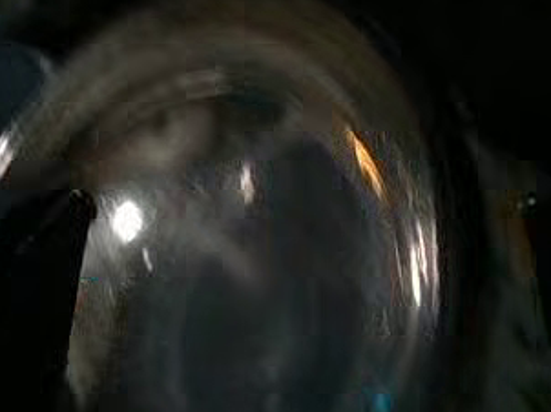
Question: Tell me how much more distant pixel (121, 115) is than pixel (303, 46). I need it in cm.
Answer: Pixel (121, 115) is 3.0 cm farther back.

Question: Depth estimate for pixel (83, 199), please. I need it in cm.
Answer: About 11.1 cm.

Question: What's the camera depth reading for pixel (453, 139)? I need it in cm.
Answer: The camera is 15.5 cm from pixel (453, 139).

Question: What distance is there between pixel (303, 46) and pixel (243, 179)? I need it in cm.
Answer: Somewhere around 4.0 cm.

